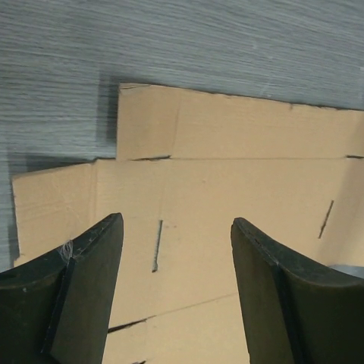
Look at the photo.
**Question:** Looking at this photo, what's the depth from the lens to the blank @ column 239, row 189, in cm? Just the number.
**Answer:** 31.4

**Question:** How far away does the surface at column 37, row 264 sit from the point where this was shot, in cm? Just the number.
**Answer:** 8.3

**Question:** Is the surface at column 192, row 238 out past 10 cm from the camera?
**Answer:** yep

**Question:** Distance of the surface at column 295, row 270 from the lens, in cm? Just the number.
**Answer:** 7.8

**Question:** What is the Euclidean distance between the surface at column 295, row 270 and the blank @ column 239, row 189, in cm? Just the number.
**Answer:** 23.9

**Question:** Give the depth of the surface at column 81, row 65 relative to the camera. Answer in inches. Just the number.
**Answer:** 7.9

